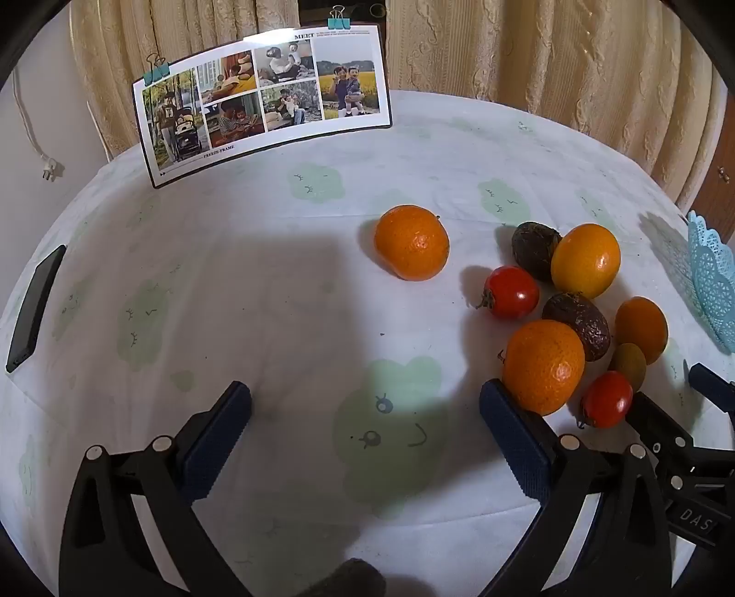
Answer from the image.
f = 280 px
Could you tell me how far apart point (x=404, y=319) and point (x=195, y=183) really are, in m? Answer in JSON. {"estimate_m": 0.253}
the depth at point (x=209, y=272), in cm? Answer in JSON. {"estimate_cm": 15.7}
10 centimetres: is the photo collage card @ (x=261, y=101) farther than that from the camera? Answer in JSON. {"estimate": true}
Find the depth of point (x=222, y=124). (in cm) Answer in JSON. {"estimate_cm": 23.2}
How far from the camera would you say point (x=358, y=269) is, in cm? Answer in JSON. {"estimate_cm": 15.4}
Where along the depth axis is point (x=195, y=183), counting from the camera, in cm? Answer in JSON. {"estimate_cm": 23.4}
